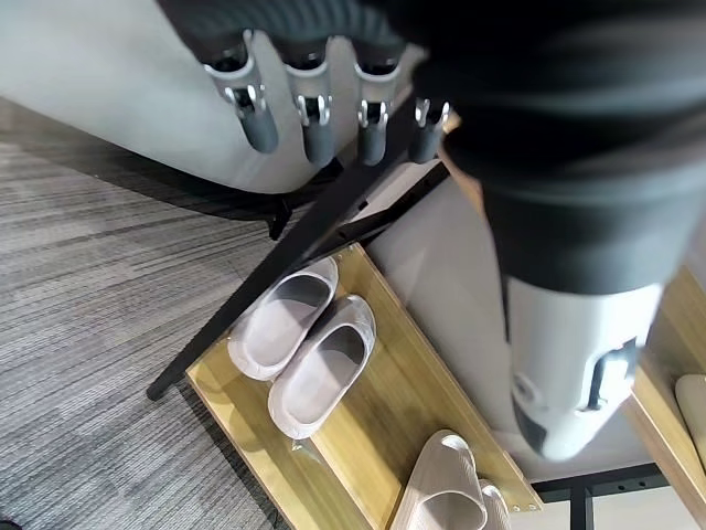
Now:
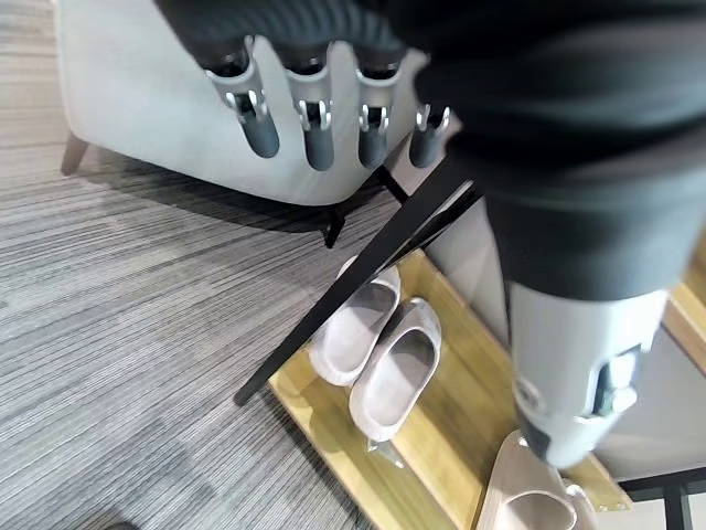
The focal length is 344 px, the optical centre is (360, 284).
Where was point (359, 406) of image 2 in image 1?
[278, 402]
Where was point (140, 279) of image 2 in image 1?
[46, 254]
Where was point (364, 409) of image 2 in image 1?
[283, 405]
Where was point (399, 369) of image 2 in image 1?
[326, 365]
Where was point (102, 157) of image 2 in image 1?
[14, 114]
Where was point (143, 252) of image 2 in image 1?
[54, 224]
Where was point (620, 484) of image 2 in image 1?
[532, 485]
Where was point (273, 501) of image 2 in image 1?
[183, 502]
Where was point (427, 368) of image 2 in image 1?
[355, 366]
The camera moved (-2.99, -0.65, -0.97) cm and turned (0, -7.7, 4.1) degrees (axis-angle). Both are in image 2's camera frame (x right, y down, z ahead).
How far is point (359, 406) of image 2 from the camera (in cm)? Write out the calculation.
In image 1: (278, 402)
Lens distortion: small
Without the rotation = (278, 402) rotated by (0, 7.7, -4.1) degrees = (334, 403)
Disparity in x = 334 - 359 = -25 px
Pixels from centre = 334 - 360 = -26 px
Depth = (focal length * move right - pixels from centre * move ahead) / disparity = (344 * (-2.99) - (-26) * (-0.97)) / (-25) = (-1028.56 - 25.22) / (-25) = -1053.78 / (-25) = 42.2 cm
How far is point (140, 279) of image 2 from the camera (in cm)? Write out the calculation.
In image 1: (46, 254)
Lens distortion: small
Without the rotation = (46, 254) rotated by (0, 7.7, -4.1) degrees = (121, 276)
Disparity in x = 121 - 140 = -19 px
Pixels from centre = 121 - 360 = -239 px
Depth = (focal length * move right - pixels from centre * move ahead) / disparity = (344 * (-2.99) - (-239) * (-0.97)) / (-19) = (-1028.56 - 231.83) / (-19) = -1260.39 / (-19) = 66.3 cm
